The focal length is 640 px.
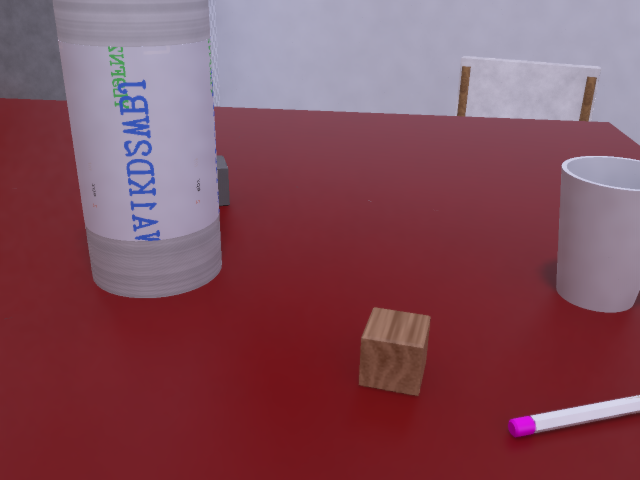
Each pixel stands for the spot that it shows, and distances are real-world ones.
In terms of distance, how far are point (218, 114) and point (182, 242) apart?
19.84 inches

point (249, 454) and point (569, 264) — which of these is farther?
point (569, 264)

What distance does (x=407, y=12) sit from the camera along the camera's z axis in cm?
308.6

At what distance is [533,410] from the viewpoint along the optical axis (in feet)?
1.024

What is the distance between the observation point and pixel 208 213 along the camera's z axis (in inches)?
16.18

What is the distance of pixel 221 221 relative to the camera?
52.4 centimetres

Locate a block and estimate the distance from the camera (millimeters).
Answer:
(394, 351), 312 millimeters

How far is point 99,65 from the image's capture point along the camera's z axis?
1.141 ft

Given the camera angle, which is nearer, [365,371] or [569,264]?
[365,371]

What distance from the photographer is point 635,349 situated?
0.363m

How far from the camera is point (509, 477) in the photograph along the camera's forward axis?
0.272 metres

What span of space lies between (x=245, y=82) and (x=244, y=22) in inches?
12.76

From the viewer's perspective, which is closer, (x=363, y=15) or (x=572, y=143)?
(x=572, y=143)

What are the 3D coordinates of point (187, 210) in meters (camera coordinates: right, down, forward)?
(-0.082, -0.018, 0.394)

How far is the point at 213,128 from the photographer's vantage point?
0.404m

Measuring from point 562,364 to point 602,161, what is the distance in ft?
0.485

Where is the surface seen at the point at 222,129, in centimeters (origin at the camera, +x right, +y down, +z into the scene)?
(-12.2, -13.9, 79.7)

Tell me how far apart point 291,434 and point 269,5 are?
132.66 inches
